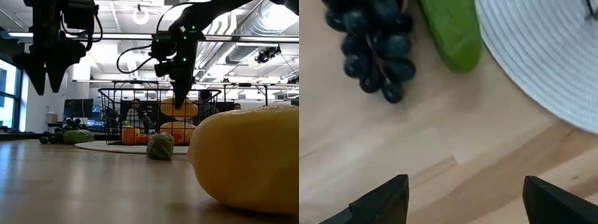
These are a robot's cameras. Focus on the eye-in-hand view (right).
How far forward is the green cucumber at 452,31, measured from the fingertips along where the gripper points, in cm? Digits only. 8.6
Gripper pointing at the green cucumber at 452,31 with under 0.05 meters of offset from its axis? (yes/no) No.
